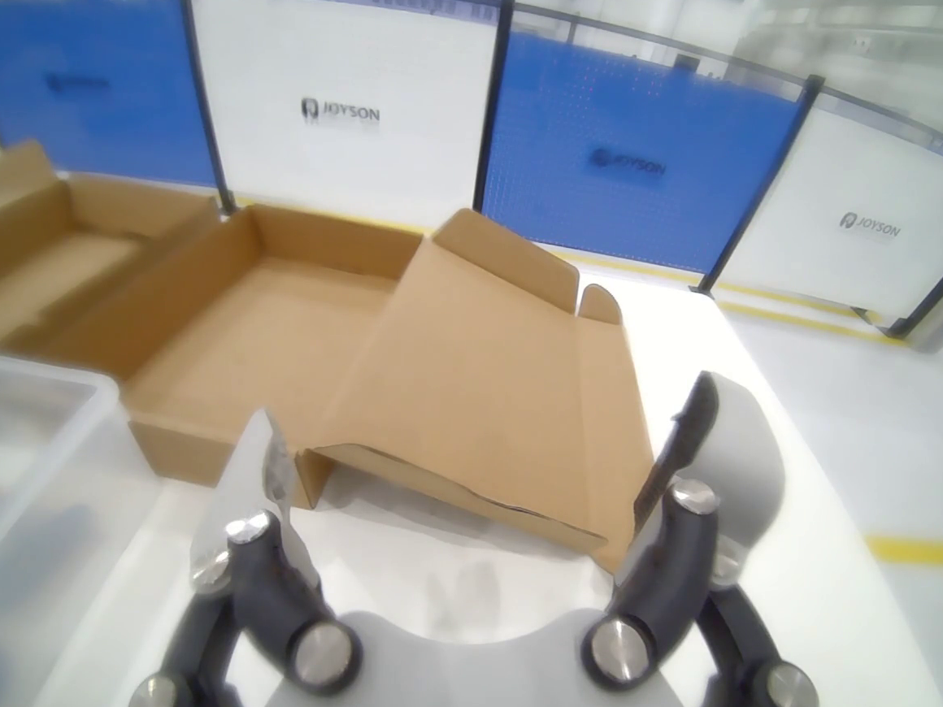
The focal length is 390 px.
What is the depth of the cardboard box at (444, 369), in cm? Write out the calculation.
Real span: about 48.7 cm
Opposite edges: (108, 299), (642, 411)
Apparent span = sqrt((642 - 108)^2 + (411 - 299)^2) = 546 px
Depth = focal length * real span / apparent span = 390 * 48.7 / 546 = 34.8 cm
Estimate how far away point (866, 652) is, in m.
0.256
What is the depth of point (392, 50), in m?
1.797
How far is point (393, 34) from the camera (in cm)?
175.4
